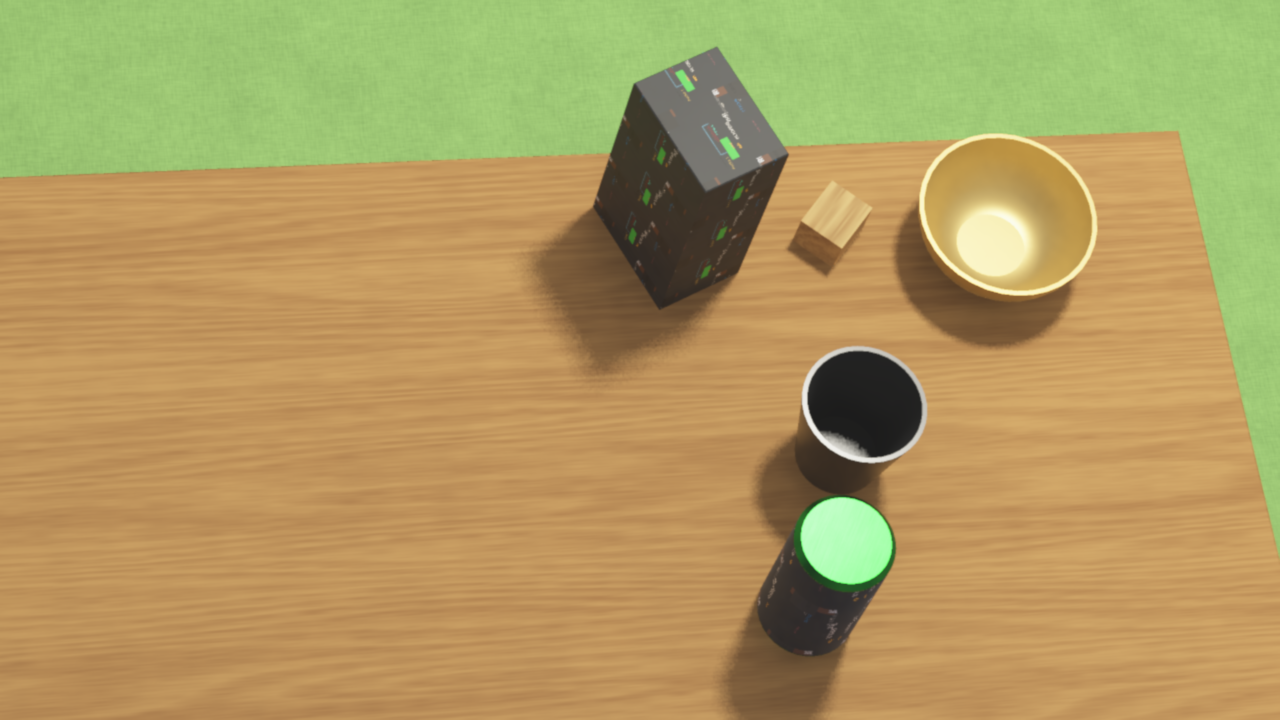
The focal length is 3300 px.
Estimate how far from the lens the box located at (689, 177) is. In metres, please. about 2.12 metres
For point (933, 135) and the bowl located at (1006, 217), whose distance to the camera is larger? point (933, 135)
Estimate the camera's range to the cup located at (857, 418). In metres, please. about 2.24 metres
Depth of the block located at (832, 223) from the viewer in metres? about 2.28 metres
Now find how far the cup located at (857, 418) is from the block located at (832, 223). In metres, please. about 0.14 metres
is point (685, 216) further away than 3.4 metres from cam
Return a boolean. false
